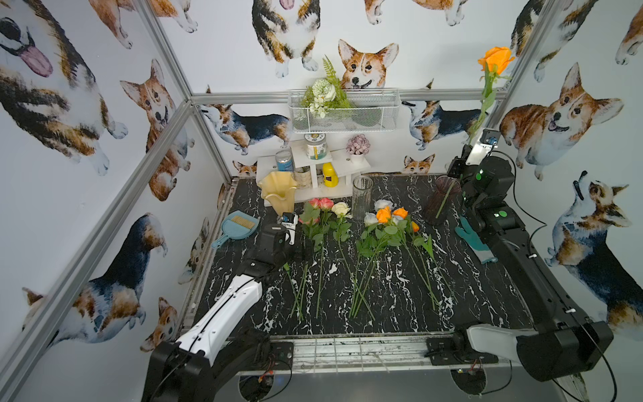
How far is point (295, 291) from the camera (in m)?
0.876
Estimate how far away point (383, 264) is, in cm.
94.6
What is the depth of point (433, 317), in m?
0.824
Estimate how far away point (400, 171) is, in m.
1.274
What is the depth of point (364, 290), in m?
0.877
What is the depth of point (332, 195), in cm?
114.9
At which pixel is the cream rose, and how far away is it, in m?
(341, 210), 1.059 m
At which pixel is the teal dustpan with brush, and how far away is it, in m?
(237, 224), 1.052 m
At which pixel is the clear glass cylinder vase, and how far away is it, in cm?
(362, 188), 94.1 cm
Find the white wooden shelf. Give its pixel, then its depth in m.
(331, 176), 1.112 m
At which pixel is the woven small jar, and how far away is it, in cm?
(302, 175), 113.7 cm
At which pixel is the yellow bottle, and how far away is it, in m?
(331, 178), 1.122 m
